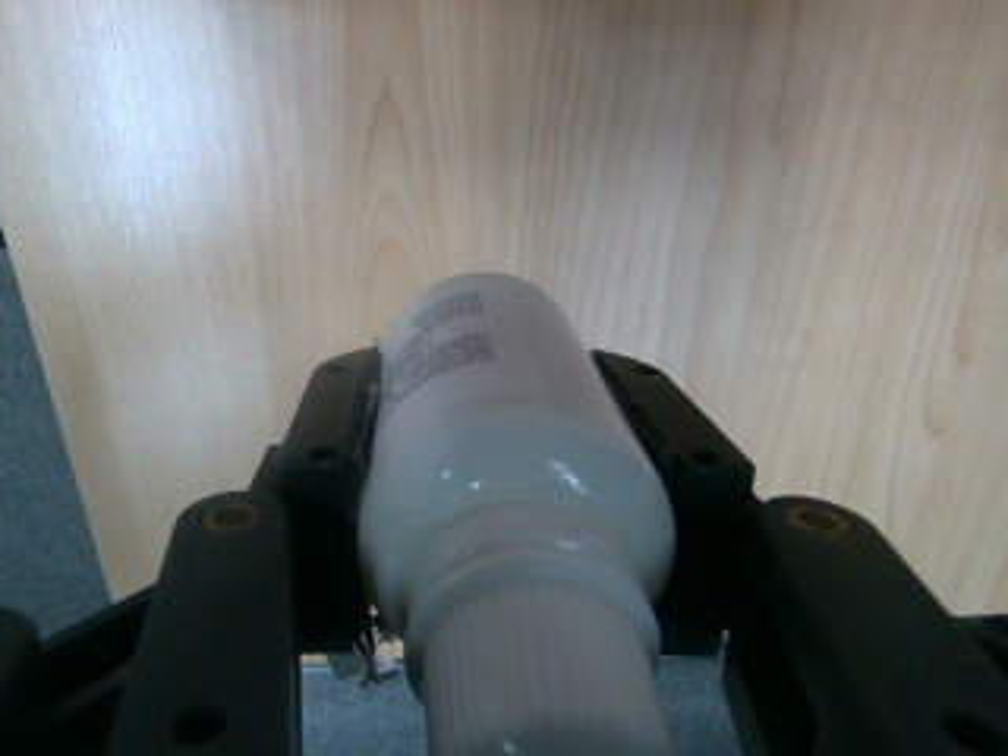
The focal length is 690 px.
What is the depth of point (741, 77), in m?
0.213
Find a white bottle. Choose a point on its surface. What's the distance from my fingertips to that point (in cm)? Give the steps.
Where the fingertips would meet: at (468, 430), depth ~ 11.2 cm
White bottle: at (515, 508), depth ~ 6.8 cm
Ahead = object depth - fingertip depth = 6.8 - 11.2 = -4.4 cm
Right of the fingertips ~ 0.1 cm
Down from the fingertips ~ 0.5 cm
Straight-line distance = sqrt(ahead**2 + right**2 + down**2) = sqrt((-4.4)**2 + 0.1**2 + 0.5**2) = 4.4 cm
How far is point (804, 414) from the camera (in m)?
0.272
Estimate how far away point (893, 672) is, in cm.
5.3
